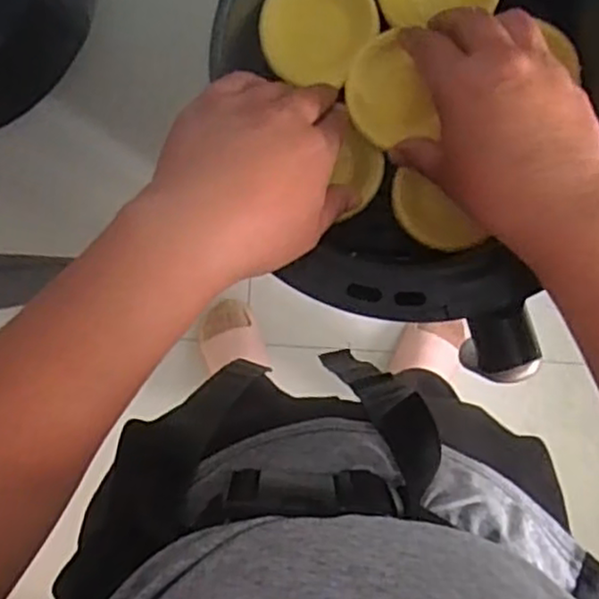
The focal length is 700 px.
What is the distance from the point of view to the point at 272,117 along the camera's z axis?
1.084ft

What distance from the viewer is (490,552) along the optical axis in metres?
0.308

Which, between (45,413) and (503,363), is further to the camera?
(503,363)

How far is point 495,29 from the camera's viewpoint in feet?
1.125

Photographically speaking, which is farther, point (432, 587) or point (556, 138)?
point (556, 138)

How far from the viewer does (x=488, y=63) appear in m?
0.329

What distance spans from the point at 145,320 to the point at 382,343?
3.259 feet

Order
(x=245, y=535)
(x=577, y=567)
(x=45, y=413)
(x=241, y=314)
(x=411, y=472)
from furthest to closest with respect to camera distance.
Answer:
(x=241, y=314)
(x=577, y=567)
(x=411, y=472)
(x=245, y=535)
(x=45, y=413)

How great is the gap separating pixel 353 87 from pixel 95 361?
0.232 meters

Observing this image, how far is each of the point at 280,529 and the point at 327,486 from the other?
4.4 centimetres

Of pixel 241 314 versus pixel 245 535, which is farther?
pixel 241 314

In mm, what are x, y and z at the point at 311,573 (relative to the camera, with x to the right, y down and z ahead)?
(5, 107, 274)

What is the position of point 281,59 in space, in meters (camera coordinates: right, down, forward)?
(-0.011, -0.145, 0.423)

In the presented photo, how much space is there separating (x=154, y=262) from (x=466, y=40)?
0.641 feet

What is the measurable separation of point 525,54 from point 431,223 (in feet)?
0.381

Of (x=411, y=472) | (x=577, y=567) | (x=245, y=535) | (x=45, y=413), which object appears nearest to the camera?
(x=45, y=413)

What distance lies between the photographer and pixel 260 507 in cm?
31.9

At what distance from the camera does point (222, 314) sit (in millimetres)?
1214

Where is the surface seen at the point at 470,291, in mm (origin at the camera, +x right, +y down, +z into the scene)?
(89, -4, 364)

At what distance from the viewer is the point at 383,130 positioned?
0.415 metres

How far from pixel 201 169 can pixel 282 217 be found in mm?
42

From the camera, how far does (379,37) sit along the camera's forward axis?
41.2 centimetres

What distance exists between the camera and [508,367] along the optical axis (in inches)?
14.15
